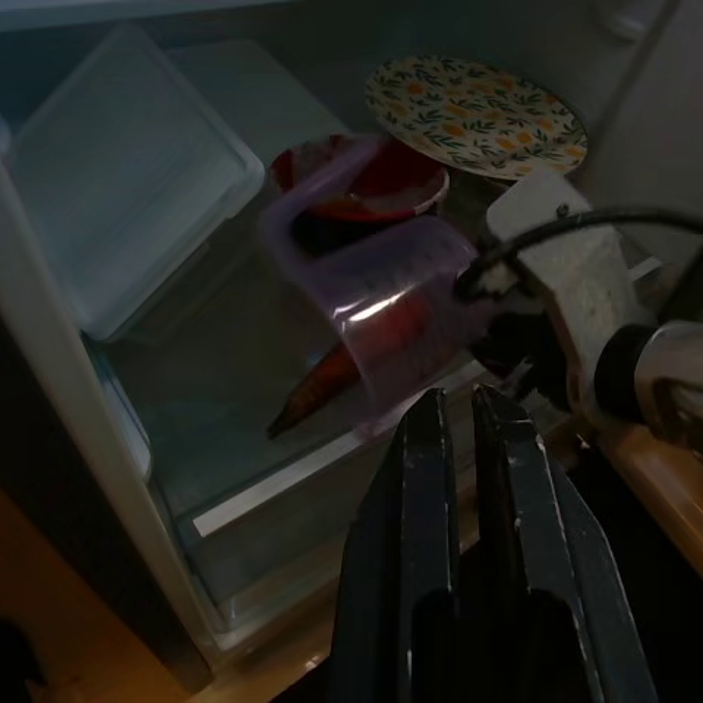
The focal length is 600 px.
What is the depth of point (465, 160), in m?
0.435
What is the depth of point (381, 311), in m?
0.315
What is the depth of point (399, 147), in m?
0.449
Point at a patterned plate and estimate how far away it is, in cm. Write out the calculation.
Pixel: (484, 120)
Edges: (366, 84), (584, 152)
Apparent size = sqrt((584 - 366)**2 + (152 - 84)**2) = 228 px
Actual size ~ 18.0 cm
Depth = focal length * actual size / apparent size = 600 * 18.0 / 228 = 47.4 cm
